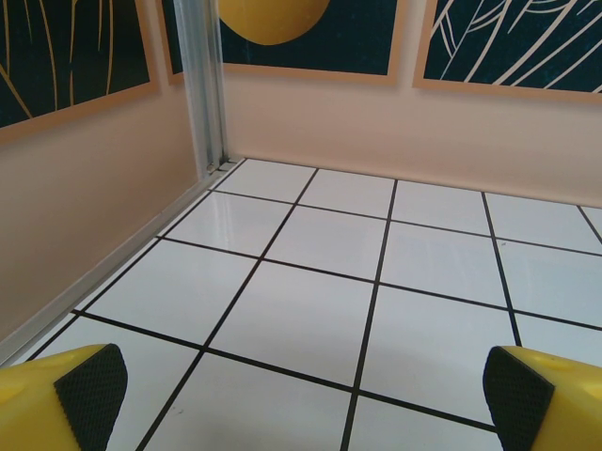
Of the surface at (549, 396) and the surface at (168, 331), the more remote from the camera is the surface at (168, 331).
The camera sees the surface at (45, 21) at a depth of 29.4 centimetres.
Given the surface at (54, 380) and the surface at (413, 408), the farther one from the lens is the surface at (413, 408).
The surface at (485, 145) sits 44.3 centimetres from the camera.
